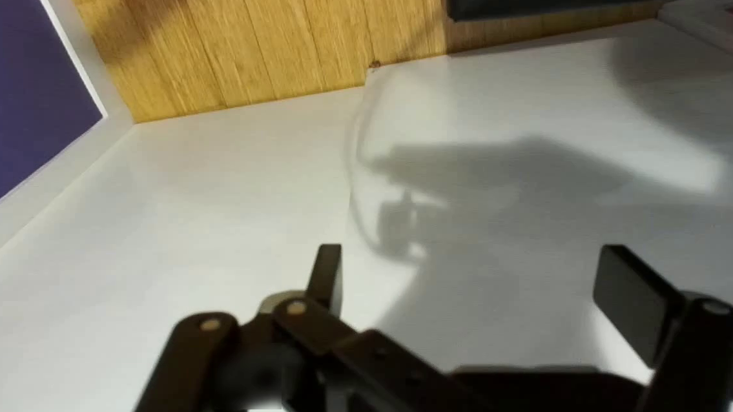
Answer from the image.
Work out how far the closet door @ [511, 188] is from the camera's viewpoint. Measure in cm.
63.9 centimetres.

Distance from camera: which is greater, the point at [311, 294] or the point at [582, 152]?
The point at [582, 152].

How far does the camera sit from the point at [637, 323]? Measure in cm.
13.5 centimetres.

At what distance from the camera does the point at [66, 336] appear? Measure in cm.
60.4 centimetres.

